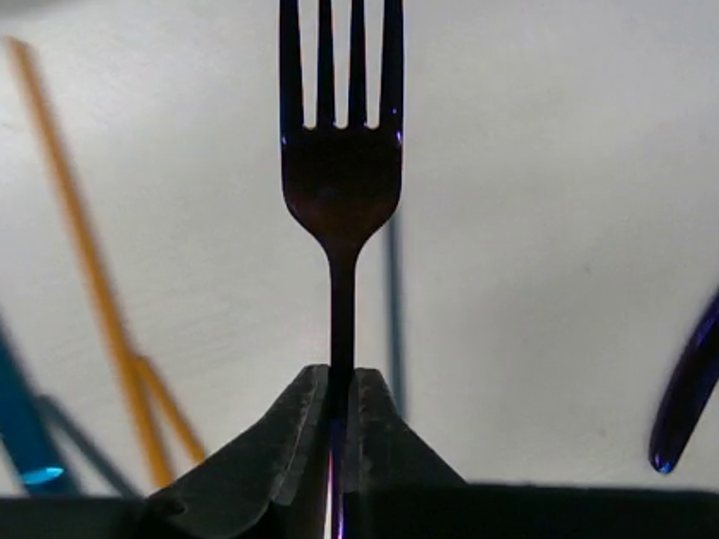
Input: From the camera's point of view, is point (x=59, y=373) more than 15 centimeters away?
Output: Yes
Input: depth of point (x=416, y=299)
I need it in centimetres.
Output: 25.4 centimeters
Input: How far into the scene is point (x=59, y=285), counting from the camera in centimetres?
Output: 24.6 centimeters
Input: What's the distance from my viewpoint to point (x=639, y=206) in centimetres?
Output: 25.2 centimeters
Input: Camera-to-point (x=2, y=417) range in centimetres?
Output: 25.4 centimeters
